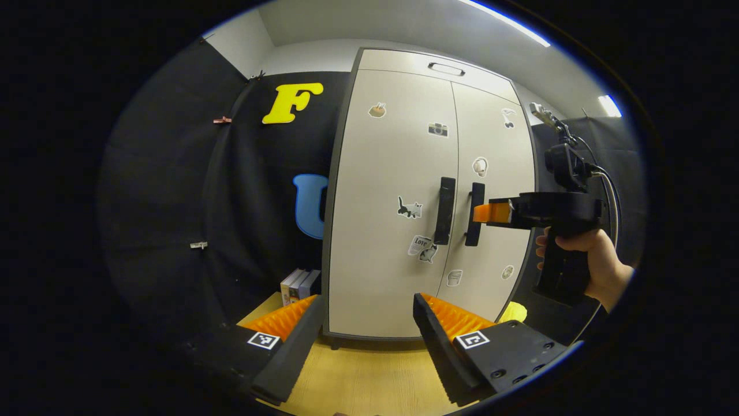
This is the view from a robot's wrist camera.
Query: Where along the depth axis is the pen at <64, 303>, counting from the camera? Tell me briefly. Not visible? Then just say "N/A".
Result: N/A
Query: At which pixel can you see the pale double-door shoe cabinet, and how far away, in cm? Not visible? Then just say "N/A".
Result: <404, 173>, 36.4 centimeters
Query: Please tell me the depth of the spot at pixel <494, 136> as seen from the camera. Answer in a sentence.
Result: In this image, the depth of the spot at pixel <494, 136> is roughly 34.6 centimeters.
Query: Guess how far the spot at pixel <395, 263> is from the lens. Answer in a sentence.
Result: Judging by eye, the spot at pixel <395, 263> is 37.4 centimeters from the camera.
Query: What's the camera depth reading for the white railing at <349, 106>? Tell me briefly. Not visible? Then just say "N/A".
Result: N/A
